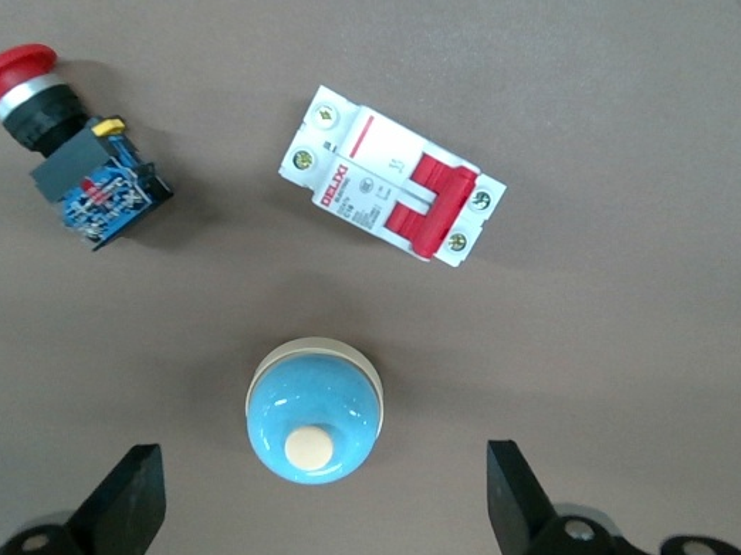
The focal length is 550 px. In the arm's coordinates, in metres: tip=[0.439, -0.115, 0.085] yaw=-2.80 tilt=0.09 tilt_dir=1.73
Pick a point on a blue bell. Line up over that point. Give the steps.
Blue bell: pixel (315, 412)
Spot straight below the gripper: (337, 347)
Gap right in the picture: about -0.009 m
Gap up in the picture: about -0.020 m
Picture right, in the arm's axes = (cos(yaw), sin(yaw)) = (cos(-2.80), sin(-2.80)) = (-0.942, -0.335)
Picture up, in the arm's axes = (-sin(yaw), cos(yaw)) = (0.335, -0.942)
Move = gap right * picture right + gap up * picture up = -0.009 * (-0.942, -0.335) + (-0.020) * (0.335, -0.942) = (0.002, 0.022) m
New position = tip + move = (0.439, -0.115) + (0.002, 0.022) = (0.441, -0.093) m
Length of the move = sqrt(0.002^2 + 0.022^2) = 0.022 m
Lined up to begin with (within 0.02 m)? 0.022 >= 0.02, so no
